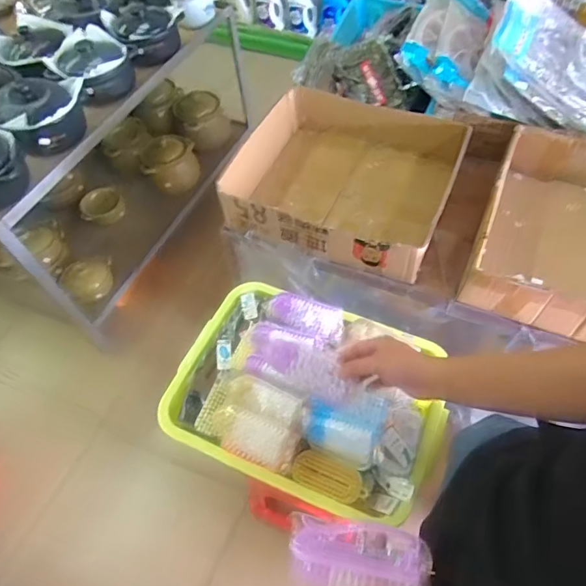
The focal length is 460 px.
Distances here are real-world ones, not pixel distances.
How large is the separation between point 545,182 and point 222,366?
876mm

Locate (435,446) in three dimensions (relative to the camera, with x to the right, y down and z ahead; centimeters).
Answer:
(24.7, 26.4, 77.0)

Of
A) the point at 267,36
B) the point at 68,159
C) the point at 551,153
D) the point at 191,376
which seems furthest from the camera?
the point at 267,36

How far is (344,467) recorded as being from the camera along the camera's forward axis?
2.560ft

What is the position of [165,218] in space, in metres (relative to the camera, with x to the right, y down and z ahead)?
(-0.543, -0.321, 1.987)

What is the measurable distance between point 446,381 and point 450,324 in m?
0.472

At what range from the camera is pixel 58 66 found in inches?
55.65

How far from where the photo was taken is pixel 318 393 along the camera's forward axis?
0.652 metres

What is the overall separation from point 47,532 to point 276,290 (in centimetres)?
115.8

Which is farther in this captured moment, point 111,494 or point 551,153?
point 111,494

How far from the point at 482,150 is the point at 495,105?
11.8cm

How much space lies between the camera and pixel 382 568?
0.466 m

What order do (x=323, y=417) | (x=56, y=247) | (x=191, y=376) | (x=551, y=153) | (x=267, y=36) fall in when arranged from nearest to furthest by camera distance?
(x=323, y=417), (x=191, y=376), (x=551, y=153), (x=56, y=247), (x=267, y=36)

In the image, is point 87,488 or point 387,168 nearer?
point 387,168

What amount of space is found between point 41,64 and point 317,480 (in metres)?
1.371

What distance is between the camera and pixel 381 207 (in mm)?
1132

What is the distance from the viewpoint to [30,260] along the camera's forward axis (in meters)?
1.271

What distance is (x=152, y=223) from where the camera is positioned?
1967 millimetres

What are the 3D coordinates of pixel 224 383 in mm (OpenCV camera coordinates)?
(-121, 163, 835)

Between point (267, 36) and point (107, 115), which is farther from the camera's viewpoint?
point (267, 36)

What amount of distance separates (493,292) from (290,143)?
707 mm

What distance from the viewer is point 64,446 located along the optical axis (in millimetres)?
1581

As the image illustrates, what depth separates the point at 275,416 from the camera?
0.771 metres
